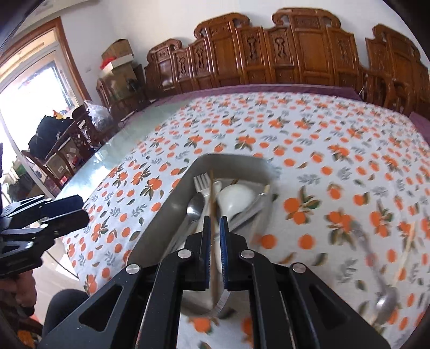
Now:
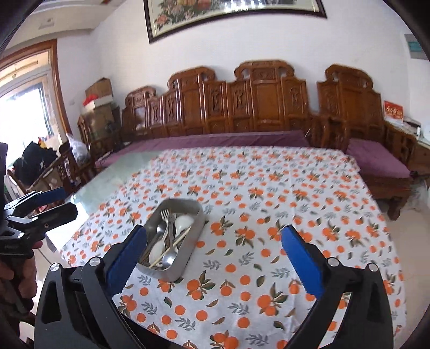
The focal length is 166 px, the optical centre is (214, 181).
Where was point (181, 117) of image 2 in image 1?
[213, 67]
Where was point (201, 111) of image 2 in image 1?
[236, 59]
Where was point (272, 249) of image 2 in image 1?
[379, 252]
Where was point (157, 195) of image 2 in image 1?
[188, 150]
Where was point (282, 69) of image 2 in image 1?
[327, 19]
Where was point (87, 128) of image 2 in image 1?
[107, 90]
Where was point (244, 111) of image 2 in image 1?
[288, 59]
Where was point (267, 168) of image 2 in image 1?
[341, 120]
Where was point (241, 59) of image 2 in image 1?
[278, 6]
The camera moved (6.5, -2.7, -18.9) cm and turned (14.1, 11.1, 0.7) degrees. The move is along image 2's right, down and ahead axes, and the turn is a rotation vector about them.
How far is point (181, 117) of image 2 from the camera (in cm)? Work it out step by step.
In image 1: (213, 67)
Lens distortion: too large to triangulate
Depth ≈ 155.2 cm
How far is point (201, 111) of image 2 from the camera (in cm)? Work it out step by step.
In image 1: (236, 59)
Lens distortion: too large to triangulate
Depth ≈ 145.8 cm
